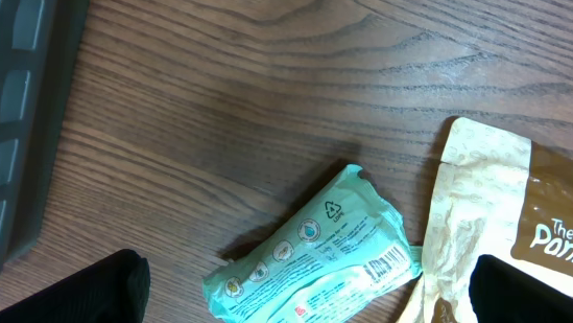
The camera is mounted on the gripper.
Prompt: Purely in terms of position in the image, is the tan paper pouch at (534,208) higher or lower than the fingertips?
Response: The tan paper pouch at (534,208) is higher in the image.

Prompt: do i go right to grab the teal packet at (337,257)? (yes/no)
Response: yes

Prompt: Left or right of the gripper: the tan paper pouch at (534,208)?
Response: Right, I think.

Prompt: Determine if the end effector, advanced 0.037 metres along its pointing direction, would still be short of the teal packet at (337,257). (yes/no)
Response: yes

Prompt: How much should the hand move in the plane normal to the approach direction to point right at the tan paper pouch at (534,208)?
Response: The gripper should go 0.118 metres to the right and 0.030 metres down.

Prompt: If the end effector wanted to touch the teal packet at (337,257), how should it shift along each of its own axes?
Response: The fingertips will meet the teal packet at (337,257) after a gripper-frame move of 0.019 metres to the right, 0.067 metres down and 0.075 metres forward.

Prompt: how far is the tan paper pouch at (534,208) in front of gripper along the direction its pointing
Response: Estimated 0.070 metres.

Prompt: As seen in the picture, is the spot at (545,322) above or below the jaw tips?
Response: In the picture, the spot at (545,322) is below the jaw tips.

